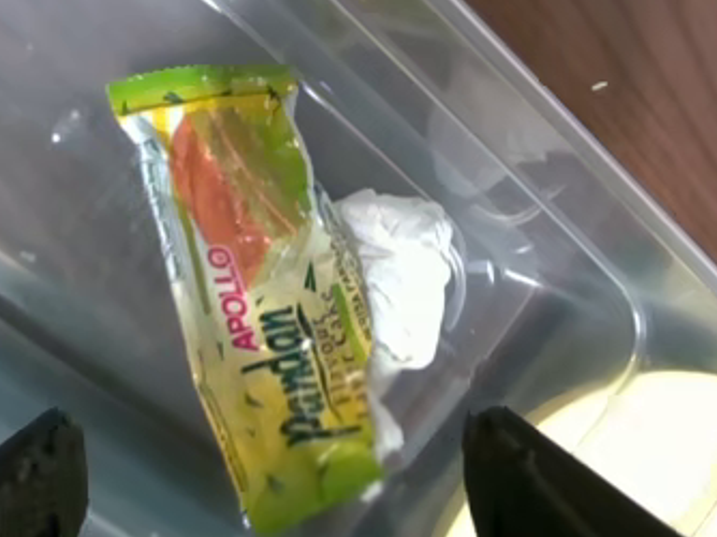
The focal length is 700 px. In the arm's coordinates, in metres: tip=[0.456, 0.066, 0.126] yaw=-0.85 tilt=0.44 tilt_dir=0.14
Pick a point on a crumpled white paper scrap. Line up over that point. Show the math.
Crumpled white paper scrap: at (404, 276)
Going straight down, the gripper lands at: (170, 283)
Offset right in the image ≈ 0.070 m
Offset up in the image ≈ 0.001 m
Image right, in the arm's axes = (cos(yaw), sin(yaw)) = (cos(-0.85), sin(-0.85)) = (0.660, -0.751)
Image up, in the arm's axes = (-sin(yaw), cos(yaw)) = (0.751, 0.660)
Move = offset right * image right + offset up * image up = 0.070 * (0.660, -0.751) + 0.001 * (0.751, 0.660) = (0.047, -0.052) m
Target = tip + move = (0.456, 0.066) + (0.047, -0.052) = (0.503, 0.014) m
Distance to move = sqrt(0.047^2 + (-0.052)^2) = 0.070 m
Lined up before the move (within 0.02 m)? 0.070 >= 0.02, so no
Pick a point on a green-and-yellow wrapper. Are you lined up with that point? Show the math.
Green-and-yellow wrapper: at (254, 295)
Going straight down, the gripper lands at: (170, 283)
Offset right in the image ≈ 0.024 m
Offset up in the image ≈ -0.003 m
Image right, in the arm's axes = (cos(yaw), sin(yaw)) = (cos(-0.85), sin(-0.85)) = (0.660, -0.751)
Image up, in the arm's axes = (-sin(yaw), cos(yaw)) = (0.751, 0.660)
Move = offset right * image right + offset up * image up = 0.024 * (0.660, -0.751) + (-0.003) * (0.751, 0.660) = (0.014, -0.020) m
Target = tip + move = (0.456, 0.066) + (0.014, -0.020) = (0.470, 0.046) m
Distance to move = sqrt(0.014^2 + (-0.020)^2) = 0.024 m
Lined up (within 0.02 m)? 0.024 >= 0.02, so no
